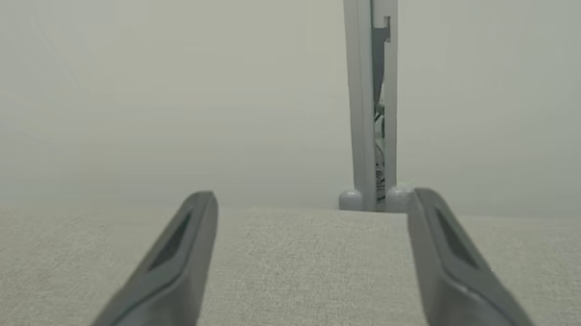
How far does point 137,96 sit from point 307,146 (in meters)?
0.287

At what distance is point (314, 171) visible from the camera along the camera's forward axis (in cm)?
76.0

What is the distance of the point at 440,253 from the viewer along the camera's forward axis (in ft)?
0.284

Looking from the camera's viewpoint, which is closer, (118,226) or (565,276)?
(565,276)

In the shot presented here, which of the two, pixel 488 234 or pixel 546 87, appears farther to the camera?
pixel 546 87

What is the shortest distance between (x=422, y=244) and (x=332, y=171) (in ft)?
2.169

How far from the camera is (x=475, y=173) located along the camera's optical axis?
0.708 metres

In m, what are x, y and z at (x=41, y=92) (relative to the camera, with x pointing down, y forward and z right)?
(-0.118, 0.808, -0.418)

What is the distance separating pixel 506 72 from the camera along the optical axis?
635mm

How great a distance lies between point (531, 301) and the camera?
0.311 m

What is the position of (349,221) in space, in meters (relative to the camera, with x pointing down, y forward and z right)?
(0.055, 0.441, 0.054)

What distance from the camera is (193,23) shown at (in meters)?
0.701

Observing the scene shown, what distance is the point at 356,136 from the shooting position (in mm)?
723

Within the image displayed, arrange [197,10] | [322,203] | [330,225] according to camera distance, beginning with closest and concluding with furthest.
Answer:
[330,225] < [197,10] < [322,203]

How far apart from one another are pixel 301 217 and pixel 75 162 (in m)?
0.560

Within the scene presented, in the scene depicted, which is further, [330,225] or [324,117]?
[324,117]

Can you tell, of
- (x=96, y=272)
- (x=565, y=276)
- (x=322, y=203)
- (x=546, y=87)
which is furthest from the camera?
(x=322, y=203)

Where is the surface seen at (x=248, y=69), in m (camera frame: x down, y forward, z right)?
(-0.140, 0.713, -0.064)

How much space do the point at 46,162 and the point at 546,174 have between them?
2.744 ft

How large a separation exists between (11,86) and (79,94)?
5.04 inches

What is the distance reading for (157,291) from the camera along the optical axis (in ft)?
0.254

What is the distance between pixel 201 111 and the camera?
75.8 centimetres

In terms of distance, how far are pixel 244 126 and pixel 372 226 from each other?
0.375 m
